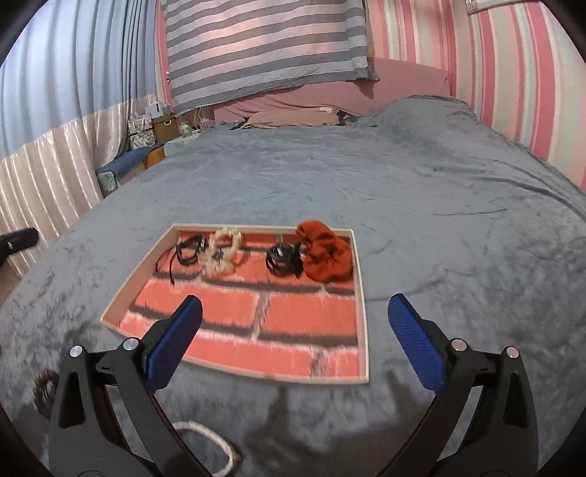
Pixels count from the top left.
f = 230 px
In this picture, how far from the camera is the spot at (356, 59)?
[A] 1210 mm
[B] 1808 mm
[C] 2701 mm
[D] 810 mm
[A] 1210 mm

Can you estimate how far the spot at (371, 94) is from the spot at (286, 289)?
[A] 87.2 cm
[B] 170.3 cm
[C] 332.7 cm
[B] 170.3 cm

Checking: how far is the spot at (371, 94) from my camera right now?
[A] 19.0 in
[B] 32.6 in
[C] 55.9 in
[C] 55.9 in

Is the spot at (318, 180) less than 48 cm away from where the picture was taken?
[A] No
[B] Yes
[A] No

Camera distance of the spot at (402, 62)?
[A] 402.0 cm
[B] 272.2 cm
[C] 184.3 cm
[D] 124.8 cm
[D] 124.8 cm

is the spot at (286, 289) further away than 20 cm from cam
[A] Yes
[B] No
[A] Yes

